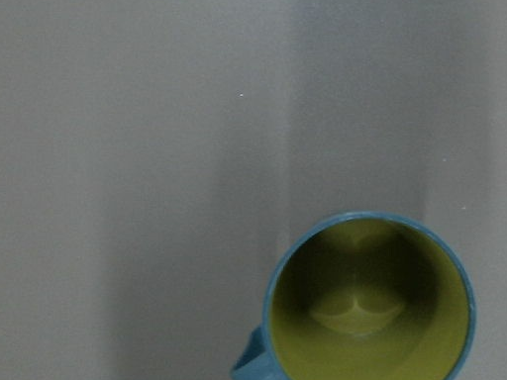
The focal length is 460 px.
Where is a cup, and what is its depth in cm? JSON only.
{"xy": [364, 333], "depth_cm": 27.3}
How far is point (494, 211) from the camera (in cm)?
27.1
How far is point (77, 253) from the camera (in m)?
0.28
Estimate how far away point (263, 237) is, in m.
0.28
